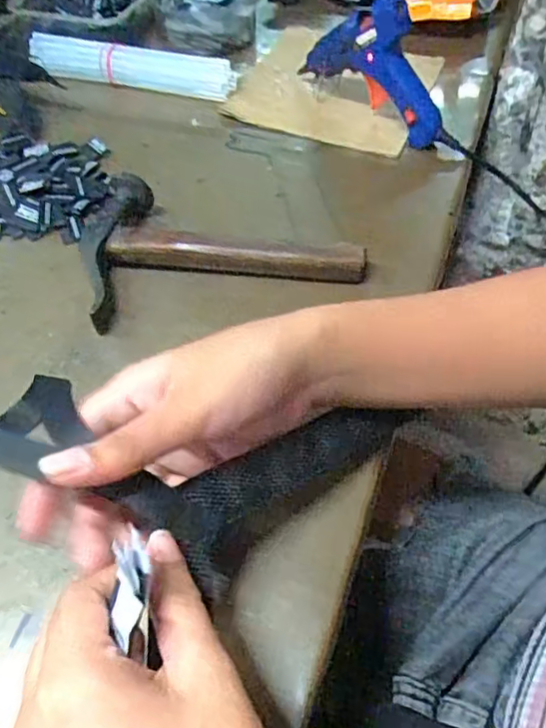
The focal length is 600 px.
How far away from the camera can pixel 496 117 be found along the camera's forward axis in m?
0.57

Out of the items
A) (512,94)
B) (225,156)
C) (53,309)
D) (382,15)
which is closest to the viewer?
(53,309)

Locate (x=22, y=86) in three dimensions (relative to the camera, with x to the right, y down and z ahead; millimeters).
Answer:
(-219, -242, 529)

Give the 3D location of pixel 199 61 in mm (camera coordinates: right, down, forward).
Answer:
(-65, -266, 533)

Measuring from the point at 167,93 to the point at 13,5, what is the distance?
0.19 metres

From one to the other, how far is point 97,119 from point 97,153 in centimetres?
5.7

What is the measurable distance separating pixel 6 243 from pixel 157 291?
0.394 ft

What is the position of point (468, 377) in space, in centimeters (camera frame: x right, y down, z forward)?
(9.6, 0.7, 29.3)

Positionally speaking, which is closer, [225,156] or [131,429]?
[131,429]

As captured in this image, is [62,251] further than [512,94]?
No

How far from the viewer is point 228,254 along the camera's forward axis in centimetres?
39.5

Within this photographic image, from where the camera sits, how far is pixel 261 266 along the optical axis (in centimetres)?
39.7

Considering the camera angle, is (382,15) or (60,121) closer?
(382,15)

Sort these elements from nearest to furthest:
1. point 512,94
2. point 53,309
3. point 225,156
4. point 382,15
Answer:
1. point 53,309
2. point 382,15
3. point 225,156
4. point 512,94

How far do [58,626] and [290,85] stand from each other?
1.633 ft

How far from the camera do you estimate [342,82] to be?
0.52m

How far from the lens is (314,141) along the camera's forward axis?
49.7 centimetres

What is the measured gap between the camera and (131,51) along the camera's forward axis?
1.774ft

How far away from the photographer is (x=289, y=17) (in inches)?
25.23

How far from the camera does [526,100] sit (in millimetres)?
532

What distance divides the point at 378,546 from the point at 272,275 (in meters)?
0.23

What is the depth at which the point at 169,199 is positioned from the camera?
45.4 cm

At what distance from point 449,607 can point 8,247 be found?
1.295ft
